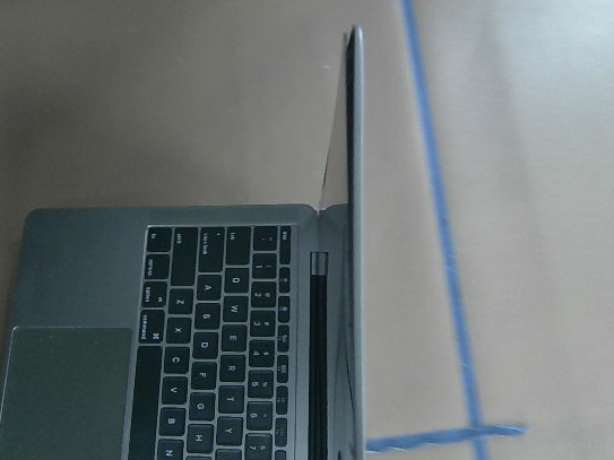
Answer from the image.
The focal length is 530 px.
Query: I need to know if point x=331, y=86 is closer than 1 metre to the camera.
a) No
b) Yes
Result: b)
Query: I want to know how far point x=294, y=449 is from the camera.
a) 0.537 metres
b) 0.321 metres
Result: b)
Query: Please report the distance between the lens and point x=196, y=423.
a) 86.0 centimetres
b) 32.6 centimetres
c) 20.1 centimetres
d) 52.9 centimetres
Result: b)
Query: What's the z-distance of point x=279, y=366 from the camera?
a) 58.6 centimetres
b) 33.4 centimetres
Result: b)
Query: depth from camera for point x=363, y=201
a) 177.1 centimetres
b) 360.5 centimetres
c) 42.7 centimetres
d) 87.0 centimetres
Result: c)
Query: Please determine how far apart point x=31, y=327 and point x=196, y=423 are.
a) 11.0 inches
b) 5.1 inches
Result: b)
